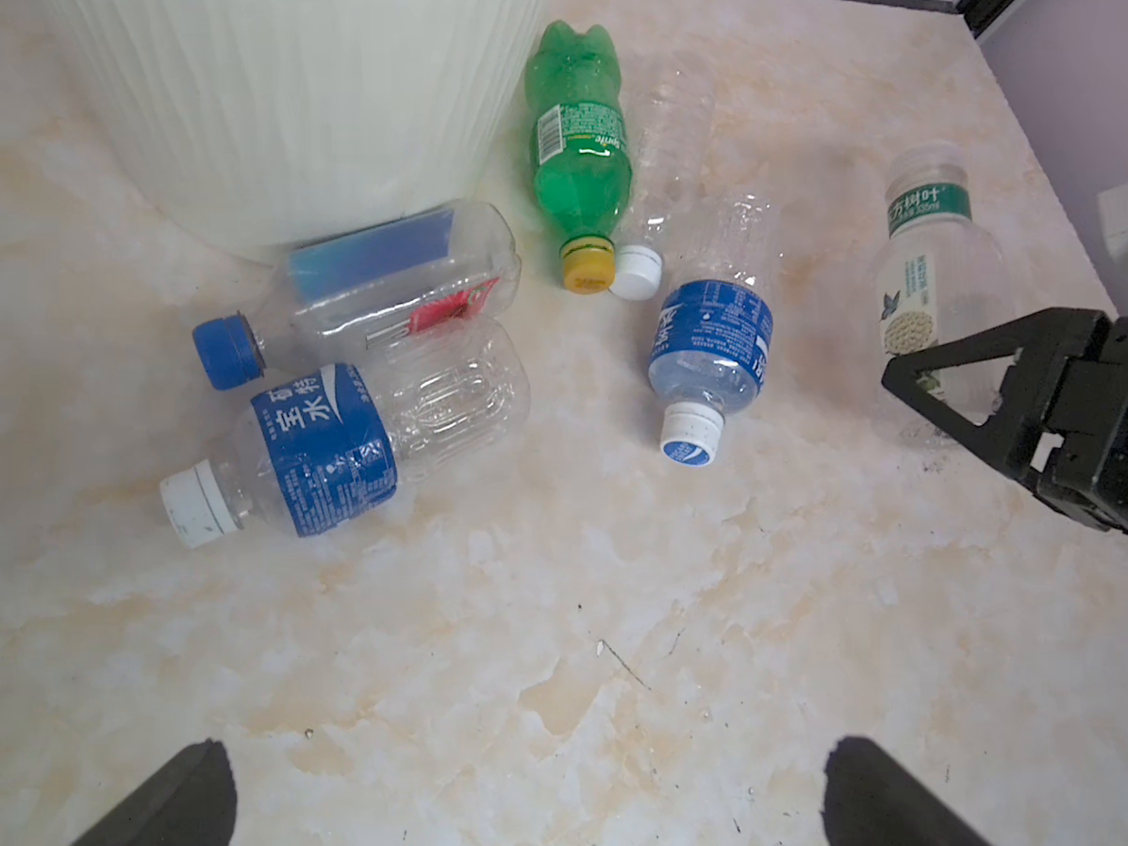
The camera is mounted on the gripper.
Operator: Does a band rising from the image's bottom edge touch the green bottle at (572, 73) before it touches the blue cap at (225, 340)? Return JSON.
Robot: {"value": "no"}
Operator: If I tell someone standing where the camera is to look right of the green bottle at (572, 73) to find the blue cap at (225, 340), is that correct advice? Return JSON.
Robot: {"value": "no"}
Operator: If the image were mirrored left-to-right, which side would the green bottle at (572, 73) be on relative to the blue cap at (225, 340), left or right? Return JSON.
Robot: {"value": "left"}
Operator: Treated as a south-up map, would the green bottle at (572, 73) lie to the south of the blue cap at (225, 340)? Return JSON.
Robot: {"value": "yes"}
